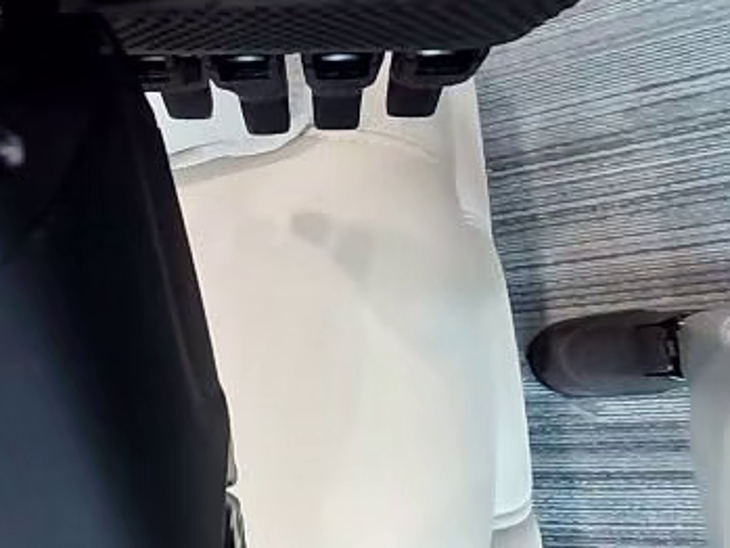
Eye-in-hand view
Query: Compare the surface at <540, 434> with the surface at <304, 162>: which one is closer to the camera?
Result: Checking the surface at <540, 434> against the surface at <304, 162>, the one with less depth is the surface at <304, 162>.
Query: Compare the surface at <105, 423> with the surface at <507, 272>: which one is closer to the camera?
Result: Checking the surface at <105, 423> against the surface at <507, 272>, the one with less depth is the surface at <105, 423>.
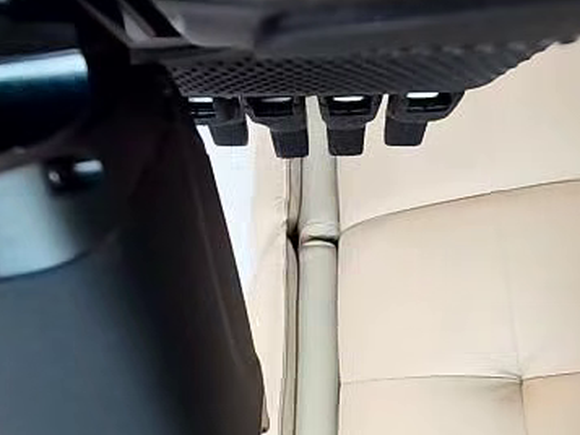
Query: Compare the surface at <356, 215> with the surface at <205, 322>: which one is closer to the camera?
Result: Checking the surface at <356, 215> against the surface at <205, 322>, the one with less depth is the surface at <205, 322>.
